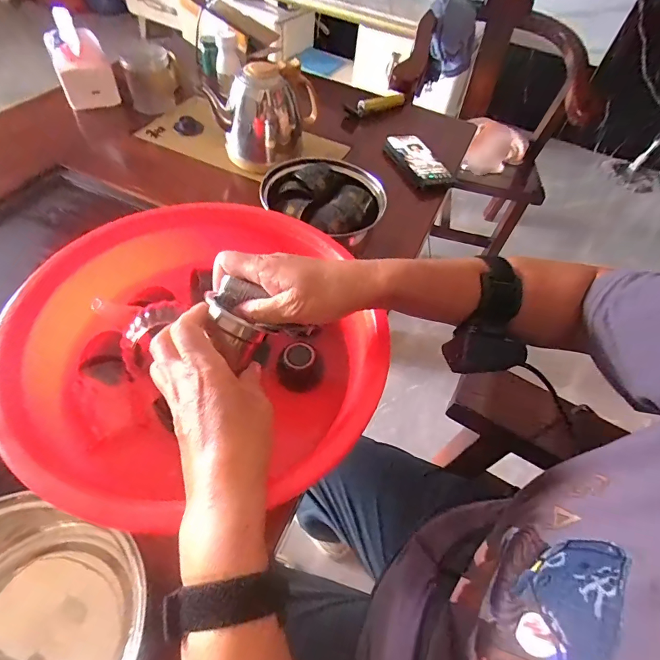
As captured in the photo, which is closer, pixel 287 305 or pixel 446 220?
pixel 287 305

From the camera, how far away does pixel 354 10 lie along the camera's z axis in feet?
6.070

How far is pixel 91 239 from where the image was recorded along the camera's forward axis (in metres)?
0.396

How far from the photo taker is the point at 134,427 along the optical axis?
0.353 metres

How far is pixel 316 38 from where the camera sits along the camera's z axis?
7.339 ft

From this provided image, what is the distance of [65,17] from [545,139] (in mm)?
1610

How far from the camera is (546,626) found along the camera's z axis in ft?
0.676

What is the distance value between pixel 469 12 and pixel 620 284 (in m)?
1.373

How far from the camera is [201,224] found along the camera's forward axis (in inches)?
17.52

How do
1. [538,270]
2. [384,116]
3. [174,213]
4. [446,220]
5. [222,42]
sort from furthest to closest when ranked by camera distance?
[446,220] → [384,116] → [222,42] → [174,213] → [538,270]

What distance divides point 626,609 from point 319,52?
9.133 feet

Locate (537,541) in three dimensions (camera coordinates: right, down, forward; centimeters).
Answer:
(13.4, 13.6, 25.2)

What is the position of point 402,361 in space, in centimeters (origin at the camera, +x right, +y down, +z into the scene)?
(24.5, 10.8, 131.7)

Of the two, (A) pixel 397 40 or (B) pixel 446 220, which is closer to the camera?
(B) pixel 446 220

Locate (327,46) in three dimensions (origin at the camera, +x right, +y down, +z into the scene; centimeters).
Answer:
(-1.3, -164.7, 227.2)

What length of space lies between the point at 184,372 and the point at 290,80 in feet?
1.920

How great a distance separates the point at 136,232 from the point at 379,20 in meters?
1.970

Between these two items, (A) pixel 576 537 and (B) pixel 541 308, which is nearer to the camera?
(A) pixel 576 537

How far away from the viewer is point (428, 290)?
32.3 centimetres

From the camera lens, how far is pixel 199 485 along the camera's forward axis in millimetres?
241

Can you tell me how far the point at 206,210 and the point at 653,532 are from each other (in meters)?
0.450

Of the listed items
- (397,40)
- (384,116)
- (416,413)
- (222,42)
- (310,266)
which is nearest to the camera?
(310,266)

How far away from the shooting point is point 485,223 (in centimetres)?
192.6
